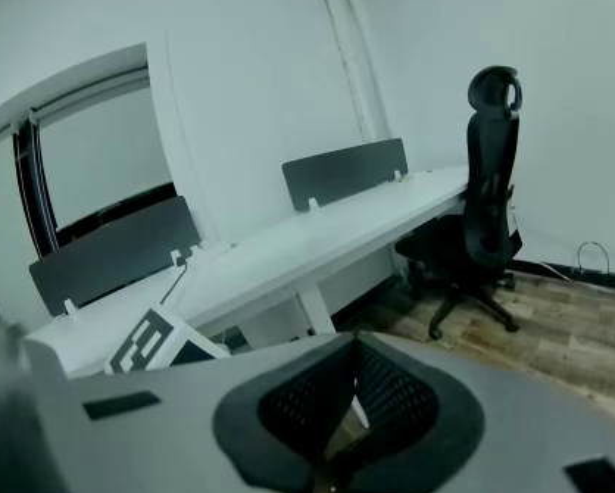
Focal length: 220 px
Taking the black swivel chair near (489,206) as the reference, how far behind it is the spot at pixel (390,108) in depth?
0.509 meters
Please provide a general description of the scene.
The photo shows an office space with pale walls, a window on the left and a wood-patterned floor. A long desk with dark divider panels runs along the wall, with an office chair beside it. Part of the gripper is visible in the foreground, and an object bearing a black-and-white square marker pattern is at the lower left.
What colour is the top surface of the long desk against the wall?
White.
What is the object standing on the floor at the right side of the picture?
It is a black office swivel chair with a headrest.
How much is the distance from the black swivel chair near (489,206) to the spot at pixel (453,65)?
0.876 meters
